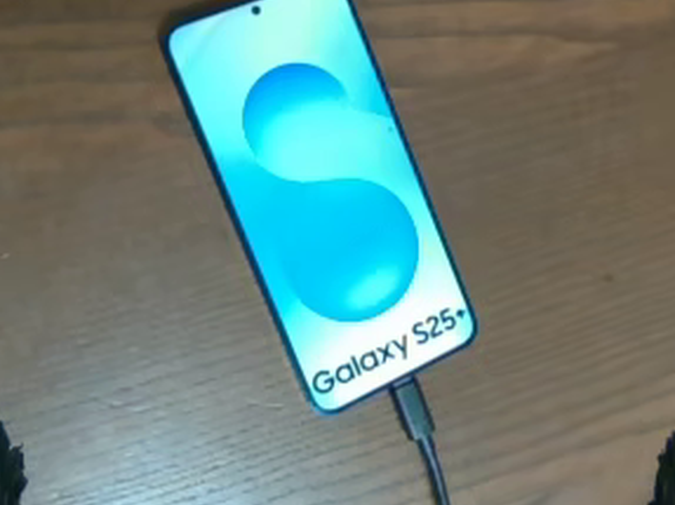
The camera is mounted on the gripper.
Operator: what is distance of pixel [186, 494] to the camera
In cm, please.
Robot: approximately 28.6 centimeters
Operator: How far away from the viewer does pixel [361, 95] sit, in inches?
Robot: approximately 11.5 inches
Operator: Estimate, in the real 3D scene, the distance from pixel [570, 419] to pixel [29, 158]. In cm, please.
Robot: approximately 24.4 centimeters
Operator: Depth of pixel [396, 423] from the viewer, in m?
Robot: approximately 0.310 meters
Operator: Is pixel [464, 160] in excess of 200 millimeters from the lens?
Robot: yes
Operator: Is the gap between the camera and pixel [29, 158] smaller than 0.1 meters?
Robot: no
